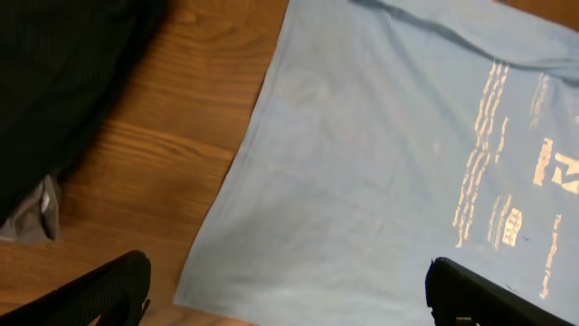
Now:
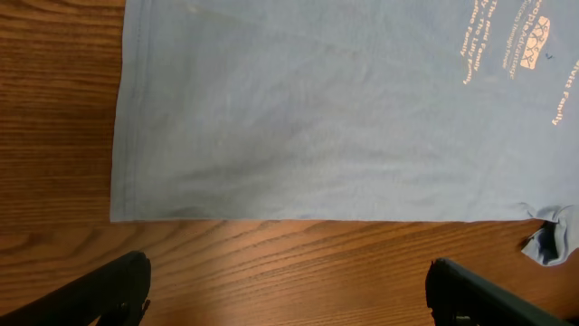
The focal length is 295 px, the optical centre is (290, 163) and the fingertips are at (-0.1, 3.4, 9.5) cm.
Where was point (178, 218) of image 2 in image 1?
[219, 312]
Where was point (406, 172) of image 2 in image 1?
[407, 313]
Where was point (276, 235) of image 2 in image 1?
out of view
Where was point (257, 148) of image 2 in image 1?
[291, 268]
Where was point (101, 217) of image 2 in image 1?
[164, 298]
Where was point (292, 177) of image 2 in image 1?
[313, 298]
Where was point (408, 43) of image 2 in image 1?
[412, 211]
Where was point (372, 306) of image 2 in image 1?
out of view
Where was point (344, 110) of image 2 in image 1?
[360, 252]
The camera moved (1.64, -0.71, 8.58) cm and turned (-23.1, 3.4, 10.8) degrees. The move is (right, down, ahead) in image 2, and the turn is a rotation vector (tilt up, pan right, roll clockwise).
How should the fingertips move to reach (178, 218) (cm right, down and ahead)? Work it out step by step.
Match in image 1: (219, 312)
Lens distortion: small
With the camera's turn undone = (219, 312) rotated by (23.1, -3.4, -10.8) degrees = (225, 194)
Shift in x = 225 - 178 = 47 px
Pixels from centre = 225 - 290 = -65 px
Depth = (focal length · move right - pixels from centre · move ahead) / shift = (295 · 1.64 - (-65) · 8.58) / 47 = (483.8 - (-557.7)) / 47 = 1041.5 / 47 = 22.2 cm
Right of the camera = (x - centre x) · depth / focal length = (178 - 290) · 22.2 / 295 = -8.4 cm
Down from the camera = (y - centre y) · depth / focal length = (218 - 163) · 22.2 / 295 = 4.1 cm
From the fingertips = (right, down, depth) - fingertips = (-8.4, 4.1, 22.2) - (-0.1, 3.4, 9.5) = (-8.3, 0.7, 12.7) cm
Between the fingers? no
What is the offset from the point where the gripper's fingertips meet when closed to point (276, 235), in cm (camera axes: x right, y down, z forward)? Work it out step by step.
Match in image 1: out of view, so can't triangulate
Estimated depth ≈ 25.6 cm
Right of the camera = (x - centre x) · depth / focal length = (276 - 290) · 25.6 / 295 = -1.2 cm
Down from the camera = (y - centre y) · depth / focal length = (235 - 163) · 25.6 / 295 = 6.2 cm
From the fingertips = (right, down, depth) - fingertips = (-1.2, 6.2, 25.6) - (-0.1, 3.4, 9.5) = (-1.1, 2.8, 16.1) cm
Between the fingers? no
